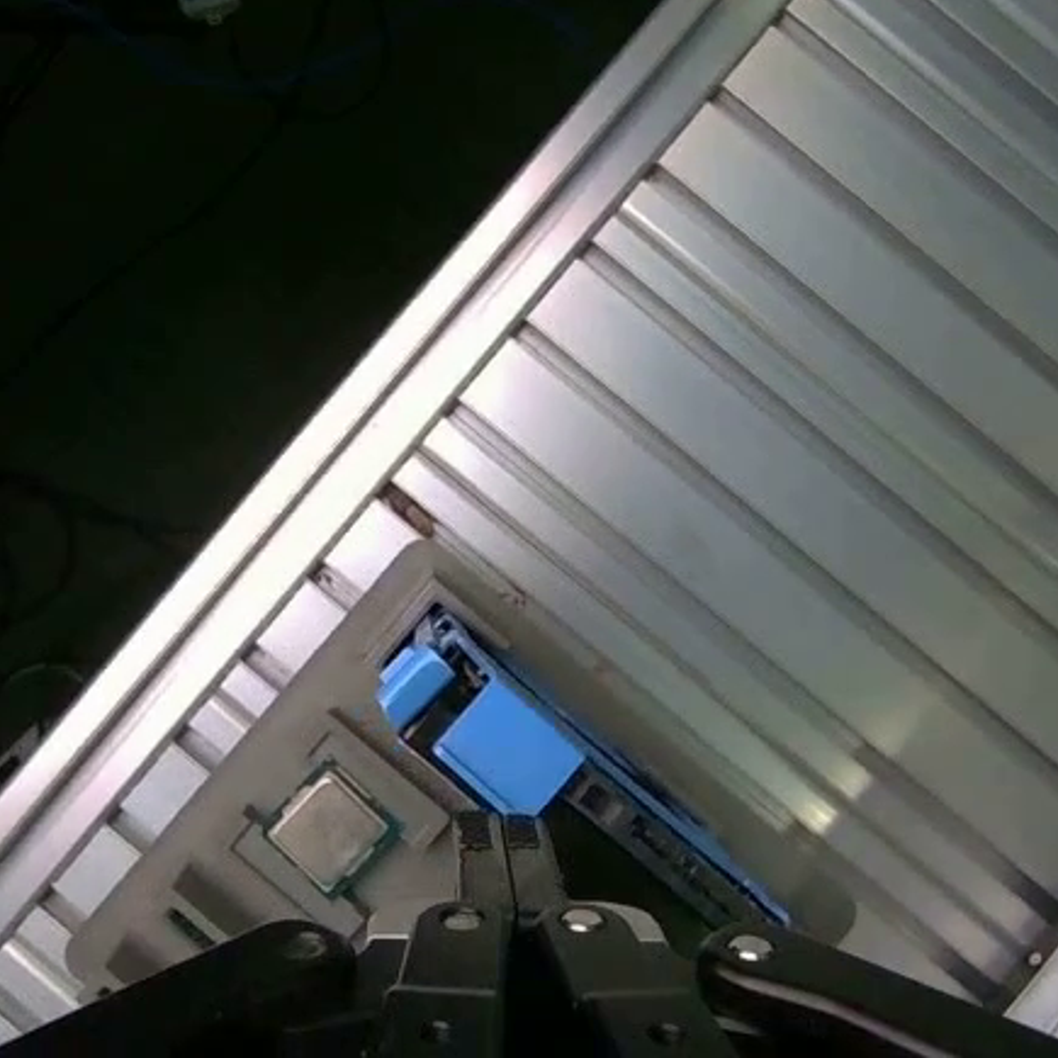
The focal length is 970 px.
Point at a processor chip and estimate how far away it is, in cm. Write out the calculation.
Position in the image: (331, 833)
Edges: (293, 796), (365, 864)
Apparent size = √((365 − 293)² + (864 − 796)²) = 99 px
Physical size ≈ 3.5 cm
Depth = focal length × physical size / apparent size = 970 × 3.5 / 99 = 34.3 cm
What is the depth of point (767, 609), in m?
0.362
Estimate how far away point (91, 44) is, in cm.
119.9
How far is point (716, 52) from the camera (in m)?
0.367
